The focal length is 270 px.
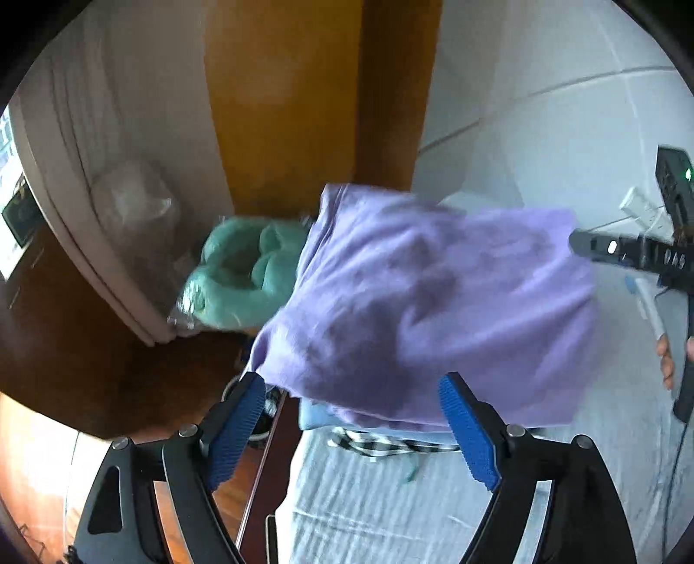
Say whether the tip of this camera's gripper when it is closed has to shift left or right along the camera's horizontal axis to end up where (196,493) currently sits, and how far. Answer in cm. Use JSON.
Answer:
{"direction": "left", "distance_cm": 3.7}

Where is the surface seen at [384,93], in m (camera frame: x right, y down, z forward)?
(0.057, -0.371, 0.366)

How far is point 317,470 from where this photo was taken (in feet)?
0.724

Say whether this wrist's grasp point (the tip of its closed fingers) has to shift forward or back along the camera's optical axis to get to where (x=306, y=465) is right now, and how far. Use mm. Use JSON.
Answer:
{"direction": "forward", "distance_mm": 92}

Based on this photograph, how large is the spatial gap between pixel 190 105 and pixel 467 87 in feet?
2.359

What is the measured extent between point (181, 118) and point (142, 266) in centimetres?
52.3

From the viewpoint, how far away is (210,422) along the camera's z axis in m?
0.070

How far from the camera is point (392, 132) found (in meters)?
0.426

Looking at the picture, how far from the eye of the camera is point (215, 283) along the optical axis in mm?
401

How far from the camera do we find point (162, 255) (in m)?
0.766

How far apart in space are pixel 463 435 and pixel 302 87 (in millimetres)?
508

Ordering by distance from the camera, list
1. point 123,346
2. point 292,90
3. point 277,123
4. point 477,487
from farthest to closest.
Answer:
1. point 123,346
2. point 277,123
3. point 292,90
4. point 477,487

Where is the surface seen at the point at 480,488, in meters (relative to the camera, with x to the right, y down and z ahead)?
(0.137, 0.198, 0.208)

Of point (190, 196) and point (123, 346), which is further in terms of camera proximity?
point (123, 346)

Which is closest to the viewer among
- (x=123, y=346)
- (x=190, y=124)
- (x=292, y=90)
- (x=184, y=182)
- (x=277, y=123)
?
(x=292, y=90)

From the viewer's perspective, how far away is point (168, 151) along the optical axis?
0.633 meters

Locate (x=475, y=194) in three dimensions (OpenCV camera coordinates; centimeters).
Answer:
(30.7, -26.9, 57.7)

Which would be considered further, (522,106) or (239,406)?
(522,106)

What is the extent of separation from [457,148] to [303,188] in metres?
0.359

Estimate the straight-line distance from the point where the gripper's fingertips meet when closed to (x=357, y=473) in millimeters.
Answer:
160

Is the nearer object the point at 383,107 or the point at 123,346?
the point at 383,107

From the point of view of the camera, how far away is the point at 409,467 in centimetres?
22.5

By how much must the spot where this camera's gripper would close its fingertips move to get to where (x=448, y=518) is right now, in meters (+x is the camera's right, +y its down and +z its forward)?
(0.098, 0.185, 0.061)

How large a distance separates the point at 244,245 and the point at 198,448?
0.474 m

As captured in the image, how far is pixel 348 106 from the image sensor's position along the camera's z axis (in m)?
0.366

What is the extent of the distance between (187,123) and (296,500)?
912 millimetres

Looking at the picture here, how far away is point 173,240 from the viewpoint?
0.772m
